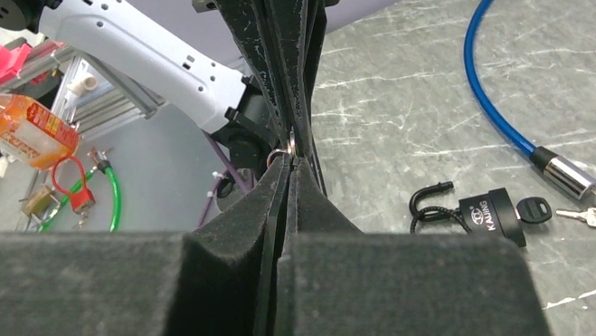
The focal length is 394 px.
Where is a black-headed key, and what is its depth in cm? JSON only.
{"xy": [534, 210], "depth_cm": 37.1}
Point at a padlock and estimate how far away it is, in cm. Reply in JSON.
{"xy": [478, 214], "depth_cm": 38.1}
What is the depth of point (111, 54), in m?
0.380
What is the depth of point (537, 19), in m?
0.537
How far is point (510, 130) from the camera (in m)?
0.436
